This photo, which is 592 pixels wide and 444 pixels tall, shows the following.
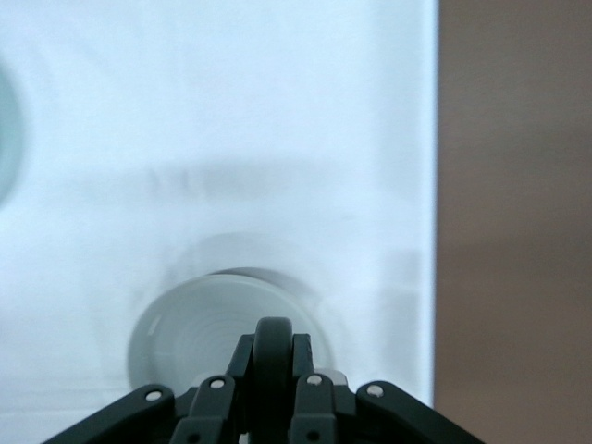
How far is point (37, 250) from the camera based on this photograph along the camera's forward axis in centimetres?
32.0

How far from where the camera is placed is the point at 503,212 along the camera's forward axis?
299 millimetres

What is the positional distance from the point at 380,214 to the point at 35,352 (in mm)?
351

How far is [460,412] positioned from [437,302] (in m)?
0.117

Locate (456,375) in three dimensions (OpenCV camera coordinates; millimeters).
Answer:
(147, 141, 331)

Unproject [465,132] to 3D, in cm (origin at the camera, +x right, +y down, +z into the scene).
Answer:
(13.5, -7.3, 28.7)

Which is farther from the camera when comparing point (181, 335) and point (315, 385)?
point (181, 335)

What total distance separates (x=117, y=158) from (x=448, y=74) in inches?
10.92

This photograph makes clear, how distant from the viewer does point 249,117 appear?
0.289 metres

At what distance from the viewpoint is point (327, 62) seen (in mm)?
279

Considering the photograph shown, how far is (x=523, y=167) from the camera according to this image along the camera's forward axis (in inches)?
11.48

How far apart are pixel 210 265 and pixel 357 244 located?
0.427 feet

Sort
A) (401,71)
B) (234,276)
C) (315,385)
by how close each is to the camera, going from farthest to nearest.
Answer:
(234,276) > (401,71) > (315,385)

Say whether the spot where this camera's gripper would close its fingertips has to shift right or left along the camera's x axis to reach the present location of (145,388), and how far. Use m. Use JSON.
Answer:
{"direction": "left", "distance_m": 0.037}

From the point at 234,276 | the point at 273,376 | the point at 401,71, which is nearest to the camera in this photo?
the point at 273,376

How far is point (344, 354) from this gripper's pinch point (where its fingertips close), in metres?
0.184

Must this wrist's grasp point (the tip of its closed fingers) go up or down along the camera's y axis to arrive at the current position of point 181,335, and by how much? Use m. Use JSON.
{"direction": "down", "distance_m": 0.042}

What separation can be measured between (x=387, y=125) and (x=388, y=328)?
0.178m

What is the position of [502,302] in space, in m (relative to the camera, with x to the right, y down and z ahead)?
(0.181, 0.071, 0.315)

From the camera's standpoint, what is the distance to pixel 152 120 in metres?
0.293

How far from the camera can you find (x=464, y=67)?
0.277m

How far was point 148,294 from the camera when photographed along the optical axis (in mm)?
323

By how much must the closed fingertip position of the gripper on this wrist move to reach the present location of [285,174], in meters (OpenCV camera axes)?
(0.000, -0.100, 0.134)

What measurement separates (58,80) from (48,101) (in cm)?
2.0

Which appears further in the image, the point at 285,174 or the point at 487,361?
the point at 487,361

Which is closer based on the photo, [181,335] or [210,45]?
[210,45]

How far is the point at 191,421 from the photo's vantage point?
92 millimetres
